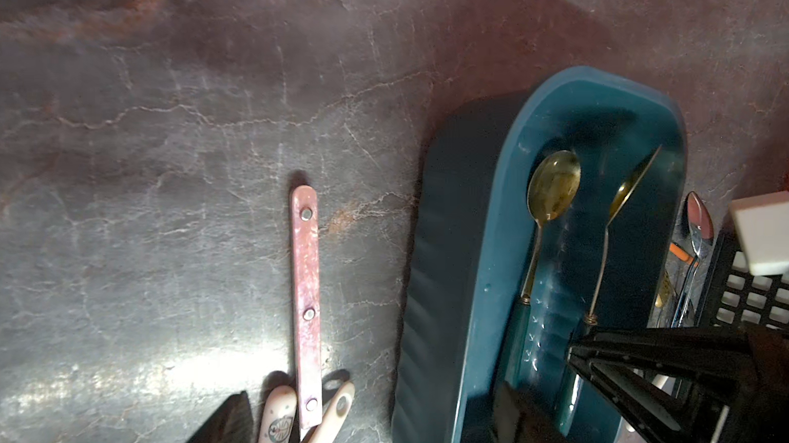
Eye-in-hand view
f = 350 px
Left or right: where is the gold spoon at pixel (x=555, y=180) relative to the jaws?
Easy: right.

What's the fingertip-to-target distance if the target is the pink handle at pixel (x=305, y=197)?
Estimated at 0.090 meters.

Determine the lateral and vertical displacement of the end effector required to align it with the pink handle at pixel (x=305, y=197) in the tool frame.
It's 0.032 meters to the left and 0.023 meters up in the gripper's frame.

